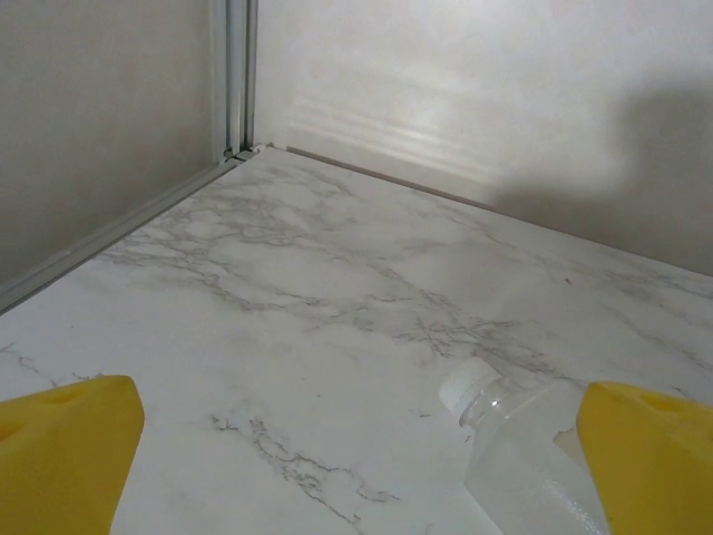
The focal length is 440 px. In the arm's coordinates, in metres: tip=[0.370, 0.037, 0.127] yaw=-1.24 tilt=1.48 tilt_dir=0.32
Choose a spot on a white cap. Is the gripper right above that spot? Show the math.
White cap: at (474, 373)
Going straight down, the gripper lands: below the picture
Offset right in the picture ≈ 0.069 m
Offset up in the picture ≈ 0.084 m
Picture right, in the arm's axes = (cos(yaw), sin(yaw)) = (cos(-1.24), sin(-1.24)) = (0.325, -0.946)
Picture up, in the arm's axes = (-sin(yaw), cos(yaw)) = (0.946, 0.325)
Move = offset right × picture right + offset up × picture up = 0.069 × (0.325, -0.946) + 0.084 × (0.946, 0.325) = (0.102, -0.038) m
Goal = tip + move = (0.370, 0.037) + (0.102, -0.038) = (0.472, -0.001) m
Distance to move = √(0.102² + (-0.038)²) = 0.109 m
Lined up (within 0.02 m)? 0.109 ≥ 0.02, so no
